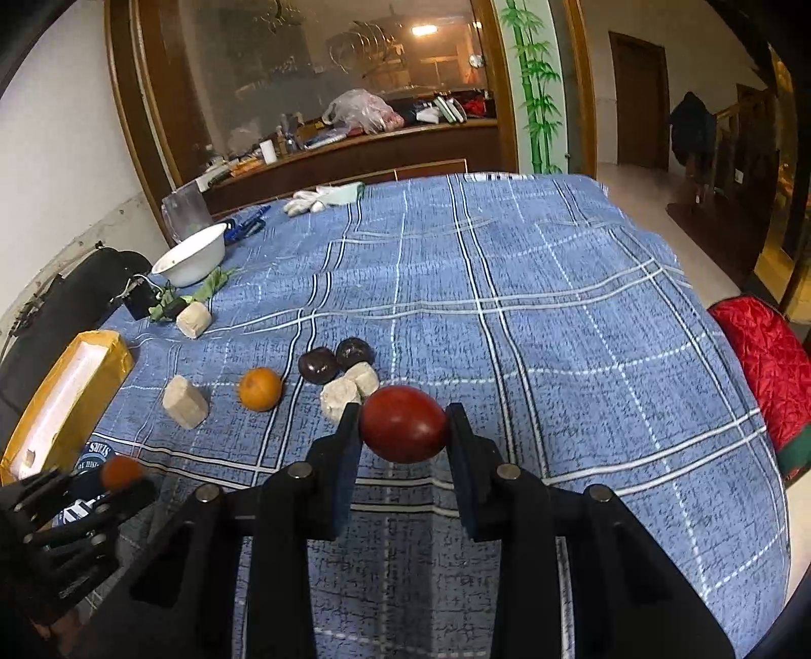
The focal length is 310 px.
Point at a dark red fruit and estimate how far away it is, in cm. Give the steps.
Position in the image: (404, 424)
Endpoints: (359, 424), (447, 424)
Size in pixels = 447 - 359 = 88 px
Actual size: about 3.1 cm
Distance = focal length * actual size / size in pixels = 310 * 3.1 / 88 = 10.9 cm
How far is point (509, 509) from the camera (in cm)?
6.7
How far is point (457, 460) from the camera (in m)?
0.092
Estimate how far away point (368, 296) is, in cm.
28.2
